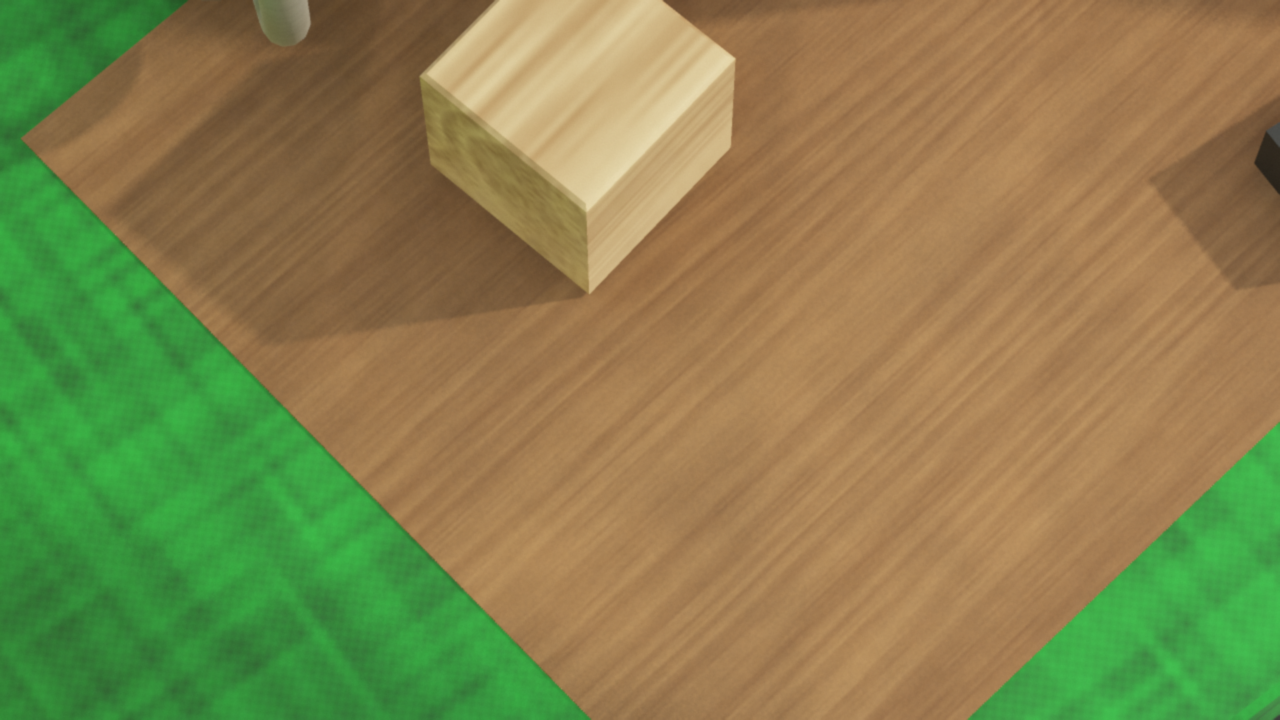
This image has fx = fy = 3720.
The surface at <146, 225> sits 31.3 inches from the camera.
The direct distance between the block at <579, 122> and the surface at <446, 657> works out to 4.4 inches.
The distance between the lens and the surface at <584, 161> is 29.5 inches.
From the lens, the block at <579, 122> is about 29.6 inches away.
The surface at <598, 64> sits 29.8 inches from the camera.
